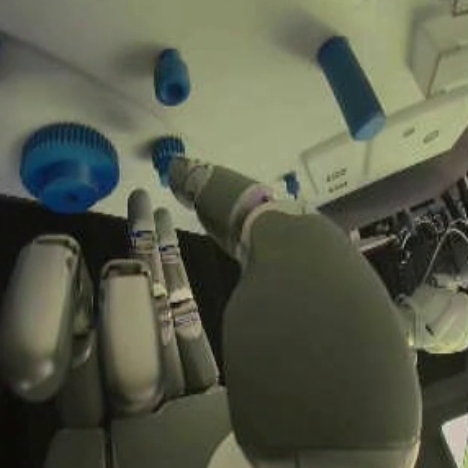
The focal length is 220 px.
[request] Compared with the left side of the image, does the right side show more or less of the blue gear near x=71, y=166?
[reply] less
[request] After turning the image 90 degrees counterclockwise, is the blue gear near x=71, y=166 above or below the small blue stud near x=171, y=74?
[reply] below
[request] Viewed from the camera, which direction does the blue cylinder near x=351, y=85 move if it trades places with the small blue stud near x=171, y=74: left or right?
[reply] left
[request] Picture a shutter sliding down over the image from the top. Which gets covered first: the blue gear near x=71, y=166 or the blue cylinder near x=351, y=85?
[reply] the blue cylinder
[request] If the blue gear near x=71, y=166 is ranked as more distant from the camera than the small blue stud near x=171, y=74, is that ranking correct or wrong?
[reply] correct
